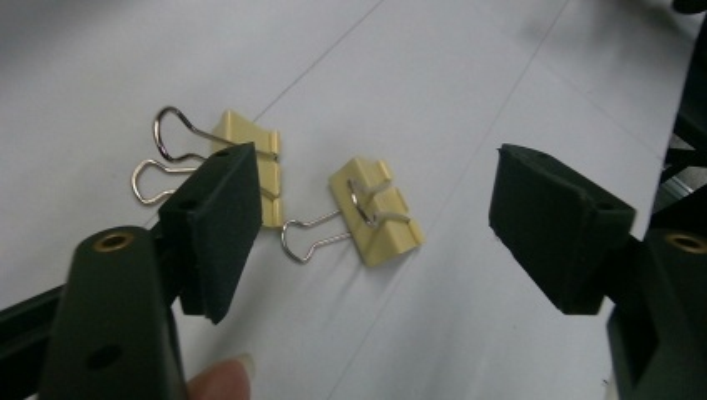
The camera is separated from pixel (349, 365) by 0.135 m.
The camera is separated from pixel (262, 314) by 0.132 m.
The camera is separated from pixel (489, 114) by 0.198 m.
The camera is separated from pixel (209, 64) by 0.158 m.
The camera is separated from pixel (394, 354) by 0.141 m.
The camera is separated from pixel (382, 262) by 0.140 m.
